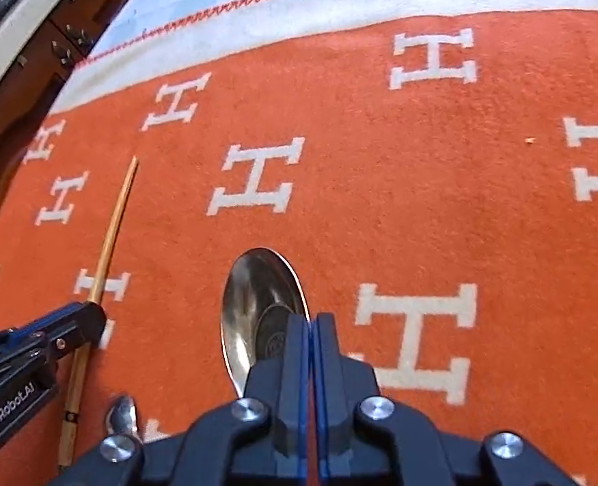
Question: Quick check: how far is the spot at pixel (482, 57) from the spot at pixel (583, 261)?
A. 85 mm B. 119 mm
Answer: B

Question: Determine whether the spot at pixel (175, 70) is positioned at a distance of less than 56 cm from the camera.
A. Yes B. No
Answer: A

